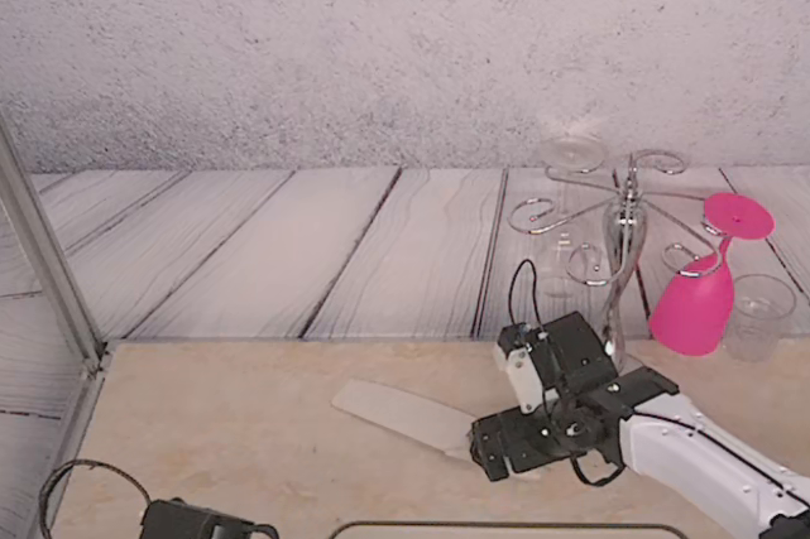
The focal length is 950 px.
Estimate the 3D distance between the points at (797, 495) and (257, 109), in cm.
70.4
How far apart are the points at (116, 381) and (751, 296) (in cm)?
81.9
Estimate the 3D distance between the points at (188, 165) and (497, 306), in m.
0.41
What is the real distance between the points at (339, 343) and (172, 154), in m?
0.32
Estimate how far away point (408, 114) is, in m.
1.04
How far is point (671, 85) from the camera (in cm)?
100.7
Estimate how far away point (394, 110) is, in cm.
103.0
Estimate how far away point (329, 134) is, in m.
1.05
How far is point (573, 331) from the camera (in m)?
0.86
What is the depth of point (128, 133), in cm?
104.4
